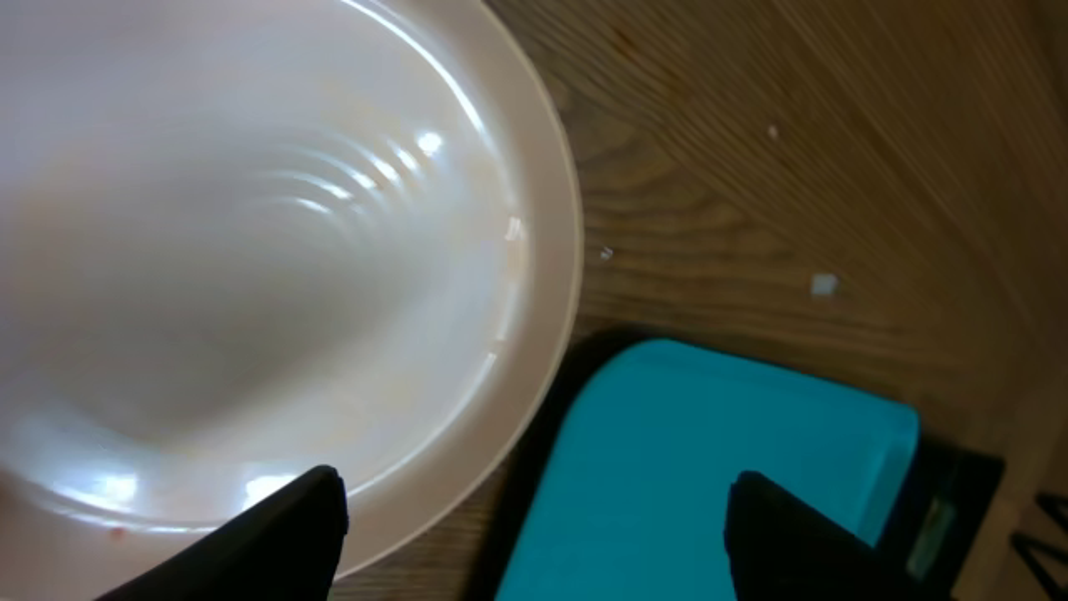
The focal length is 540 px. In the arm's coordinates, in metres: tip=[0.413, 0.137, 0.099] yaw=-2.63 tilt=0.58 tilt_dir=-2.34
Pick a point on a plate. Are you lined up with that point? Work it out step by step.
Plate: at (291, 211)
Going straight down, the gripper lands at: (363, 321)
Offset right in the image ~ -0.018 m
Offset up in the image ~ 0.038 m
Image right, in the arm's axes = (cos(yaw), sin(yaw)) = (cos(-2.63), sin(-2.63)) = (-0.872, -0.490)
Image up, in the arm's axes = (-sin(yaw), cos(yaw)) = (0.490, -0.872)
Move = offset right * image right + offset up * image up = -0.018 * (-0.872, -0.490) + 0.038 * (0.490, -0.872) = (0.034, -0.024) m
Target = tip + move = (0.413, 0.137) + (0.034, -0.024) = (0.447, 0.113) m
Distance to move = sqrt(0.034**2 + (-0.024)**2) = 0.042 m
Lined up (within 0.02 m)? 0.042 >= 0.02, so no
